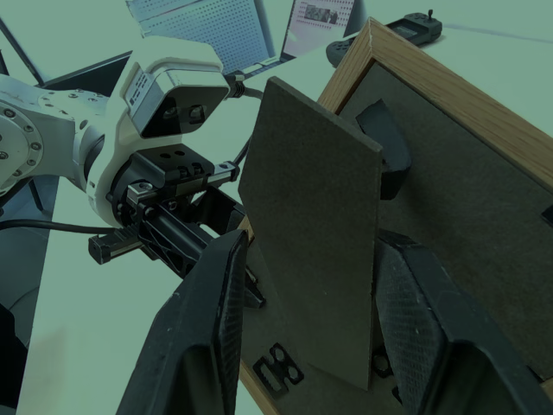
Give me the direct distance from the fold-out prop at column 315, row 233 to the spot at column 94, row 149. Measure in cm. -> 16.7 centimetres
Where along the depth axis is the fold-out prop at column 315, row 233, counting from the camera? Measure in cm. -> 10.4 centimetres
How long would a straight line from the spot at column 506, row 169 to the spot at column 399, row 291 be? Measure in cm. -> 5.2 centimetres
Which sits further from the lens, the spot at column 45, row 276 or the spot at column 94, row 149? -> the spot at column 45, row 276
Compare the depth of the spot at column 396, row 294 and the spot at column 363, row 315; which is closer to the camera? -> the spot at column 396, row 294
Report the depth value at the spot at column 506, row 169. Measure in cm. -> 9.5 centimetres
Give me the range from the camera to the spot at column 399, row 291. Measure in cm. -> 7.6 centimetres
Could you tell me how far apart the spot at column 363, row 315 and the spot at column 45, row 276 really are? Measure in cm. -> 42.8 centimetres
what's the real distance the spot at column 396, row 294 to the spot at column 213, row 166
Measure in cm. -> 14.6 centimetres
